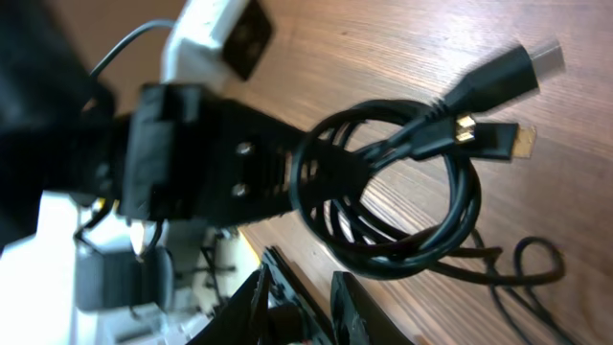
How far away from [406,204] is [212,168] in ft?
0.921

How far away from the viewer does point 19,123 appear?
16.1 centimetres

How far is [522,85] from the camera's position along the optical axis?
11.3cm

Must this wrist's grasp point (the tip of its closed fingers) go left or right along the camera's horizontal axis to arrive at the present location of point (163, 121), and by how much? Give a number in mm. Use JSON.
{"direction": "left", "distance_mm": 62}

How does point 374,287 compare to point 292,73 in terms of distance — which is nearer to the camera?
point 374,287

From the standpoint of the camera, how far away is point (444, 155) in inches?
5.32

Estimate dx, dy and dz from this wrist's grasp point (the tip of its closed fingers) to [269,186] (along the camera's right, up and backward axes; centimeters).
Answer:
(-1.7, 2.8, -6.2)

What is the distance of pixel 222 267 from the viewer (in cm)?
256.2

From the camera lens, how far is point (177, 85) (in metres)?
0.142

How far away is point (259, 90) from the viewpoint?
654 millimetres

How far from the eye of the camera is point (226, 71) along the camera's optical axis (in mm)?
179

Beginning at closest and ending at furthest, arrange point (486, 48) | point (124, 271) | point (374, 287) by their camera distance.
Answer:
1. point (486, 48)
2. point (374, 287)
3. point (124, 271)

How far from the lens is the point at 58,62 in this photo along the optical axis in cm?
15.8

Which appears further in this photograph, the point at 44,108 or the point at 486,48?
the point at 486,48

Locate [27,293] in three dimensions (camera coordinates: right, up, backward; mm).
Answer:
(-1982, -875, -2211)

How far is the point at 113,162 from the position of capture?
0.546 feet

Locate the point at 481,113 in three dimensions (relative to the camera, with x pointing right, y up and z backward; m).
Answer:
(0.073, 0.024, -0.127)

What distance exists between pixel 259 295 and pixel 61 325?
3.224 meters

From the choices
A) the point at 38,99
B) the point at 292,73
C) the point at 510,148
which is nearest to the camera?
the point at 510,148

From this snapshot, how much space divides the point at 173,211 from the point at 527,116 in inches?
11.90

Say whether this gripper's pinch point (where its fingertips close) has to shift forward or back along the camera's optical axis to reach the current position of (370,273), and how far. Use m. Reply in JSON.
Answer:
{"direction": "forward", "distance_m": 0.049}

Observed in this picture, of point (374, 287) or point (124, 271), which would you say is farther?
point (124, 271)

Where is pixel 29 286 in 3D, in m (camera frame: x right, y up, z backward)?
(-1.963, -0.817, -2.204)

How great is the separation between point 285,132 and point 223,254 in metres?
2.573

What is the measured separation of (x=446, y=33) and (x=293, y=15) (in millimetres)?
315

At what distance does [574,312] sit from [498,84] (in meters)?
0.247

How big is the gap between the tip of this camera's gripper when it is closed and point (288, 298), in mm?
448
